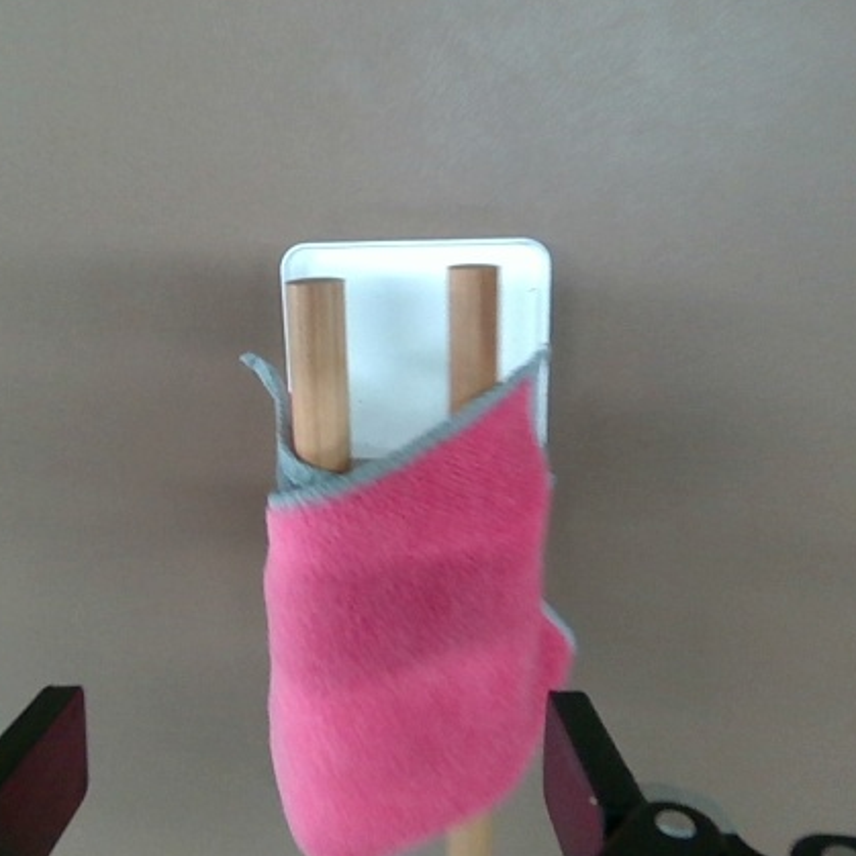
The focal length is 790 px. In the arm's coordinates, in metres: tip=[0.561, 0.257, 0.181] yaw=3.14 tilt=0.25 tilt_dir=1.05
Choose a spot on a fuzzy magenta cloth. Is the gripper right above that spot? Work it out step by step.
Fuzzy magenta cloth: at (403, 654)
Going straight down, the gripper lands at: (352, 583)
Gap right in the image ≈ 0.013 m
Gap up in the image ≈ -0.026 m
Image right, in the arm's axes = (cos(yaw), sin(yaw)) = (cos(3.14), sin(3.14)) = (-1.000, 0.002)
Image up, in the arm's axes = (-sin(yaw), cos(yaw)) = (-0.002, -1.000)
Move = gap right × image right + gap up × image up = 0.013 × (-1.000, 0.002) + (-0.026) × (-0.002, -1.000) = (-0.013, 0.026) m
Goal = tip + move = (0.561, 0.257) + (-0.013, 0.026) = (0.548, 0.283) m
Length of the move = √((-0.013)² + 0.026²) = 0.029 m
Lined up (within 0.02 m)? 0.029 ≥ 0.02, so no
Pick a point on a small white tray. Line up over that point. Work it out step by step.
Small white tray: at (413, 297)
Going straight down, the gripper lands at: (352, 583)
Gap right in the image ≈ 0.007 m
Gap up in the image ≈ 0.054 m
Image right, in the arm's axes = (cos(yaw), sin(yaw)) = (cos(3.14), sin(3.14)) = (-1.000, 0.002)
Image up, in the arm's axes = (-sin(yaw), cos(yaw)) = (-0.002, -1.000)
Move = gap right × image right + gap up × image up = 0.007 × (-1.000, 0.002) + 0.054 × (-0.002, -1.000) = (-0.007, -0.054) m
Goal = tip + move = (0.561, 0.257) + (-0.007, -0.054) = (0.554, 0.203) m
Length of the move = √((-0.007)² + (-0.054)²) = 0.054 m
Lined up before moving (within 0.02 m)? 0.054 ≥ 0.02, so no
